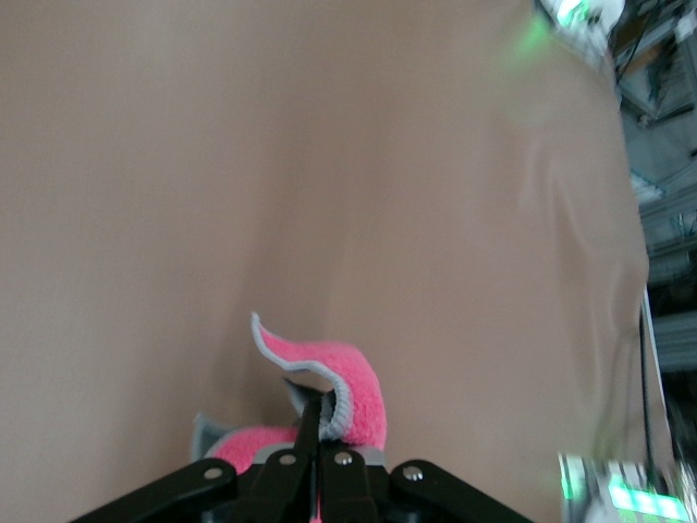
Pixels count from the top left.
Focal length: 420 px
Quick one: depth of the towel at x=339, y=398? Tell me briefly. Approximately 14.5 cm.
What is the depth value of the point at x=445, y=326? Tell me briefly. About 48.6 cm from the camera.
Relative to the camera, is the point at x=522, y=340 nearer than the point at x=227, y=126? No.
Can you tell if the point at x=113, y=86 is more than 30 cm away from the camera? Yes.
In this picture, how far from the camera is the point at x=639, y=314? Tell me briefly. Around 68.4 cm.
